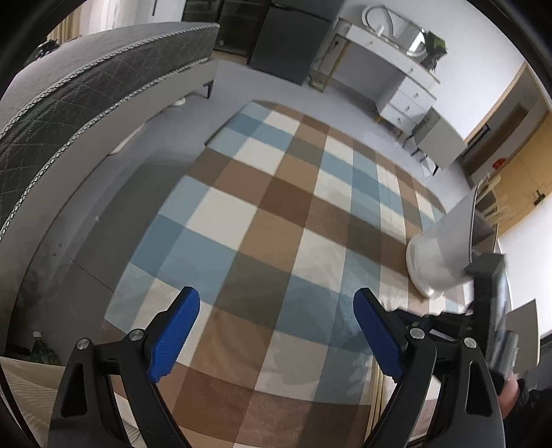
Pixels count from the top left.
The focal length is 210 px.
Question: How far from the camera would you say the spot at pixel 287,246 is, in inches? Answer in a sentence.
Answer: The estimated depth of the spot at pixel 287,246 from the camera is 9.6 in.

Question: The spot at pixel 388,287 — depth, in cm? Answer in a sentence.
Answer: The z-distance from the camera to the spot at pixel 388,287 is 26.3 cm.

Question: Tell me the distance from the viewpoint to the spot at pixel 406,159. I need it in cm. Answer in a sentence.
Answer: The camera sees the spot at pixel 406,159 at a depth of 140.9 cm.

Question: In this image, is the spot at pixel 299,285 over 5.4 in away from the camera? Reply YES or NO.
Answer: YES.

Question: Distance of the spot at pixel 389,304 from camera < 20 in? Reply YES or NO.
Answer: YES.

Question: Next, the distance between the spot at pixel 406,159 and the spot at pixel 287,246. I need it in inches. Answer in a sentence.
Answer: The direct distance between the spot at pixel 406,159 and the spot at pixel 287,246 works out to 66.7 in.

